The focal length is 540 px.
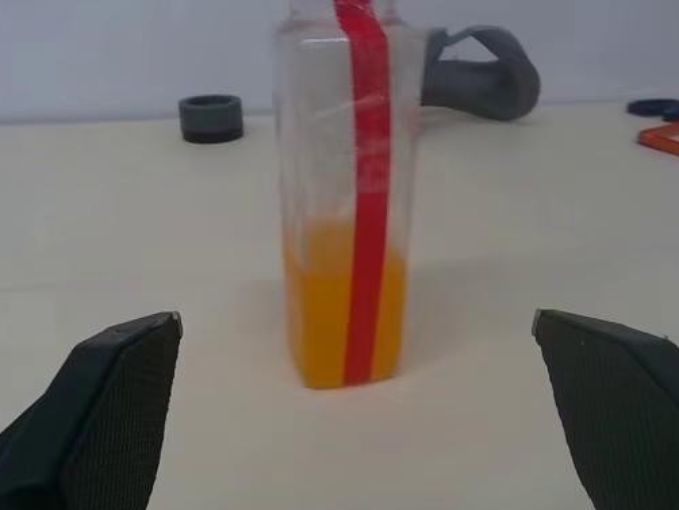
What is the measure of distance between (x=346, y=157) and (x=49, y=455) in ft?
0.478

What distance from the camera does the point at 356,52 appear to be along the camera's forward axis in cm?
17.2

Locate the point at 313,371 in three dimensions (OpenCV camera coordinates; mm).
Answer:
(-11, 48, 218)

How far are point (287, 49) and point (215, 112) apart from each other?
0.375 m

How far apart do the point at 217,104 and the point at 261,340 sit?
0.369 meters

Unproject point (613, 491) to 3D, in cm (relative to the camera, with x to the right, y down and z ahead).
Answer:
(4.0, 3.5, 7.8)

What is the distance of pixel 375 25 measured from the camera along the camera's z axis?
0.173 metres

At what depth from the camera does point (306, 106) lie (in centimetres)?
17.9

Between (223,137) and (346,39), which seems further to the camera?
(223,137)

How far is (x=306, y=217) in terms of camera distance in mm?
197

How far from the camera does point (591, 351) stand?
0.282 feet

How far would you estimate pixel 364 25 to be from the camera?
0.566 ft

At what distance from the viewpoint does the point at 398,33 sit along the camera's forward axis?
0.572ft

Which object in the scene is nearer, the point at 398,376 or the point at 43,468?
the point at 43,468

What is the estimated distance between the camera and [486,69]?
556 millimetres

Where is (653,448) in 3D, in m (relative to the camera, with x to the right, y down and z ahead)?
(0.041, 0.026, 0.070)

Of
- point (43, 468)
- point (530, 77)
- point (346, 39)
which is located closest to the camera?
point (43, 468)

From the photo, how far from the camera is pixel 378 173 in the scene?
0.626ft

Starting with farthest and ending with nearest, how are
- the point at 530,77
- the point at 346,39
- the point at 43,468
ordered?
the point at 530,77, the point at 346,39, the point at 43,468

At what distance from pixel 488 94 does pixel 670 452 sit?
1.781ft

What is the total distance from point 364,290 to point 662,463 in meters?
0.144

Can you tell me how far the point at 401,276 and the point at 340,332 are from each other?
3.3cm

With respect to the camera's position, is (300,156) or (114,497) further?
(300,156)
